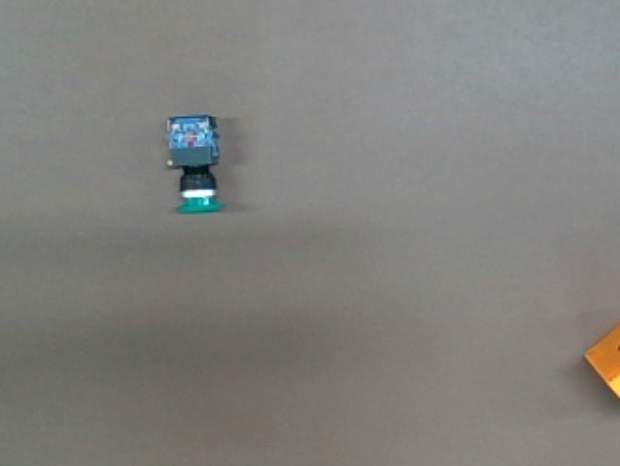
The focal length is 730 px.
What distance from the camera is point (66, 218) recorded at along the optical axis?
2.119ft

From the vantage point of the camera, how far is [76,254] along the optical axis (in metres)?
0.650

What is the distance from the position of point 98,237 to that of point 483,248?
12.96 inches

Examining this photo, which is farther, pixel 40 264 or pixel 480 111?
pixel 40 264

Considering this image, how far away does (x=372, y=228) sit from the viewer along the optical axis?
618mm

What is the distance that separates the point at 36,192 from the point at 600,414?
20.69 inches

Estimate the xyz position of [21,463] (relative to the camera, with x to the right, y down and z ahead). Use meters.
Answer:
(-0.256, 0.206, 0.685)

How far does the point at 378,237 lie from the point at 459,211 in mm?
72

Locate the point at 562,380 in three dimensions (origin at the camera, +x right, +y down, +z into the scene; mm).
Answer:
(222, 130, 621)

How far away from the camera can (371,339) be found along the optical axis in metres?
0.634

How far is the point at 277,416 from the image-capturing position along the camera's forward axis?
654mm

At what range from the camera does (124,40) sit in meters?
0.616

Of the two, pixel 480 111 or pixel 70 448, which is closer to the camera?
pixel 480 111

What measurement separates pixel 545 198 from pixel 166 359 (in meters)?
0.357

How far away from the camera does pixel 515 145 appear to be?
23.39 inches

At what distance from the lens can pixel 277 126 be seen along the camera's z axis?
614mm

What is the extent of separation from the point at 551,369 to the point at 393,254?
0.173m

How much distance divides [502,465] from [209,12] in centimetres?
46.6

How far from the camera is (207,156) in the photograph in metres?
0.597

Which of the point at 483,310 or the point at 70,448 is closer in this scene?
the point at 483,310

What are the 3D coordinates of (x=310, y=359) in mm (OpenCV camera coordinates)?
(2, 111, 642)
